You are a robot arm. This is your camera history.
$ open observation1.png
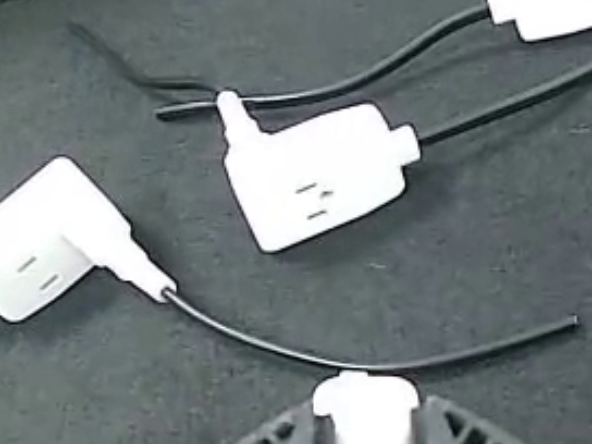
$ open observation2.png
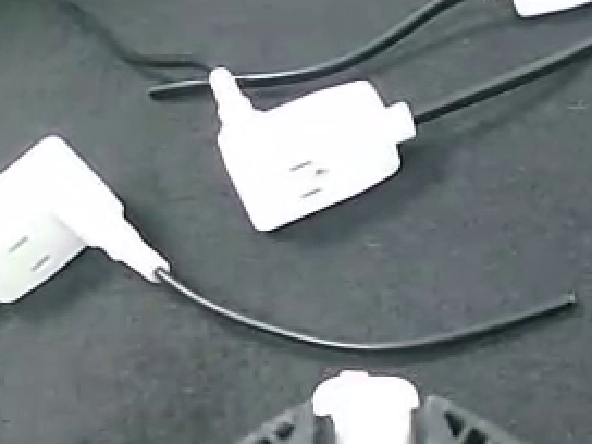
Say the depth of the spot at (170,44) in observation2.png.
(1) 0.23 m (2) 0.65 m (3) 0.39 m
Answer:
3
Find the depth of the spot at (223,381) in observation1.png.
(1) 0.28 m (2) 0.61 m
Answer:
1
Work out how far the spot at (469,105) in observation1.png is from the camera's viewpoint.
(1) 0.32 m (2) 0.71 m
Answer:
1
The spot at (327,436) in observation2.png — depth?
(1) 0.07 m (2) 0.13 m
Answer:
2
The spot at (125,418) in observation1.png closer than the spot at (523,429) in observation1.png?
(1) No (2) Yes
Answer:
1
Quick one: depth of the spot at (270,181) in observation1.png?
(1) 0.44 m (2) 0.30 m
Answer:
2
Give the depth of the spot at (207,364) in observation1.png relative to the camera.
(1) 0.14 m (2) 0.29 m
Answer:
2
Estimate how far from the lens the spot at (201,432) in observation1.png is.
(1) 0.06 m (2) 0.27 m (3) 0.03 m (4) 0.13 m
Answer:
2
